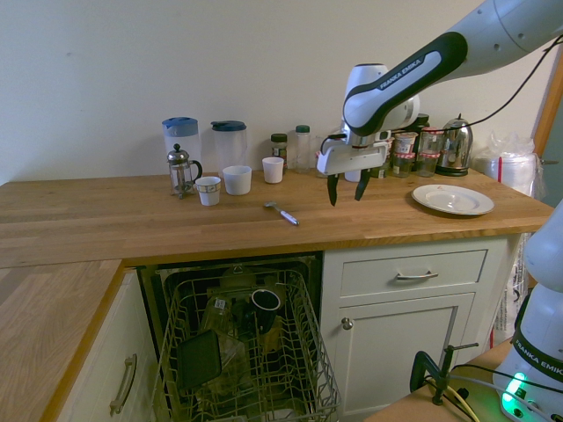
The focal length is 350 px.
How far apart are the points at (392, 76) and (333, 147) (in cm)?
23.3
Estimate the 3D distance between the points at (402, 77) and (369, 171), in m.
0.341
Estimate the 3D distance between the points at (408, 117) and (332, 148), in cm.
17.9
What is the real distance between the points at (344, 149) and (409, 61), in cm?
27.4
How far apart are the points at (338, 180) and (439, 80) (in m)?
0.354
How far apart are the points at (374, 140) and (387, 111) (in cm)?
19.3
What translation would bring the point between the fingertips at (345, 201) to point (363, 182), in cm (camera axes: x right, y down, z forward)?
4.7, -5.2, -1.5
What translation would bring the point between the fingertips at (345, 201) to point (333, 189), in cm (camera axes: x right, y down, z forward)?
-3.9, -3.0, -5.6
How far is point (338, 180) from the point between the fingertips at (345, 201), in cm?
8.6
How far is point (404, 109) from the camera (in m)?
0.723
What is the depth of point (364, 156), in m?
0.895
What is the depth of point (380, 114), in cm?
67.2
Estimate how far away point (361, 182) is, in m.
0.947
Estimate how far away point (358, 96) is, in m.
0.690
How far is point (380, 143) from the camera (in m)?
0.888
